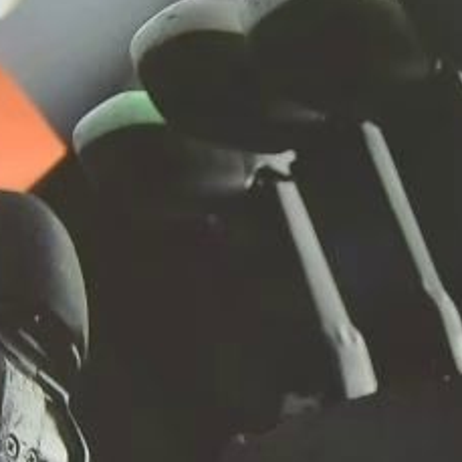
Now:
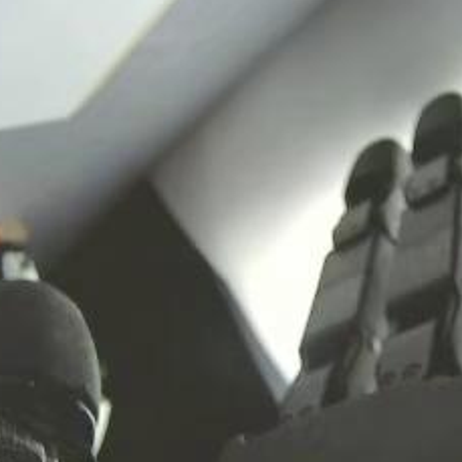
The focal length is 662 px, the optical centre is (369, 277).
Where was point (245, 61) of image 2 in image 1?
out of view
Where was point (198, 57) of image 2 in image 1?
out of view
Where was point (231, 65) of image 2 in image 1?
out of view
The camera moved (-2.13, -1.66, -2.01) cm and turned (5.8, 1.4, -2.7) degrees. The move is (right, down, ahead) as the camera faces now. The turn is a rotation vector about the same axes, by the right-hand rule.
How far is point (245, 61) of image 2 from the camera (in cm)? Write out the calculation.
In image 1: out of view, so can't triangulate
Depth by eye ≈ 43.7 cm
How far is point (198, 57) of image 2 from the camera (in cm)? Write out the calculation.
In image 1: out of view, so can't triangulate
Depth by eye ≈ 38.2 cm
